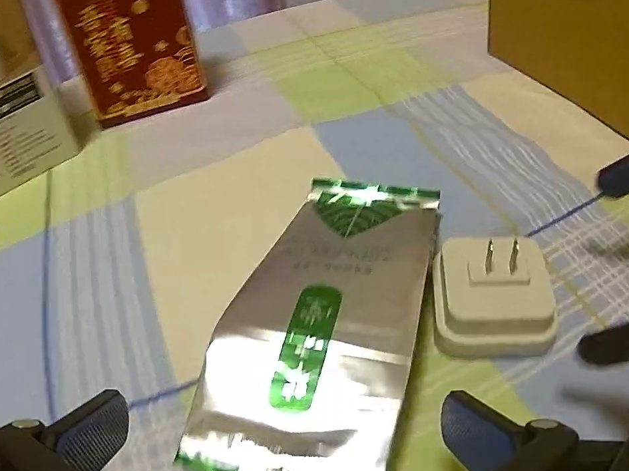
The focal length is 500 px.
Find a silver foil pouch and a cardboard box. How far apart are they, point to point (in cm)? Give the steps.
Silver foil pouch: at (297, 401), depth ≈ 18.9 cm
Cardboard box: at (604, 20), depth ≈ 28.6 cm
Difference across the image ≈ 34.2 cm
Depth difference = 28.6 - 18.9 = 9.7 cm
Distance = √(difference across the image² + depth difference²) = √(34.2² + 9.7²) = 35.5 cm
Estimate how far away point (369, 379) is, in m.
0.190
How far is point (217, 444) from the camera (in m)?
0.187
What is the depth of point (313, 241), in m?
0.248
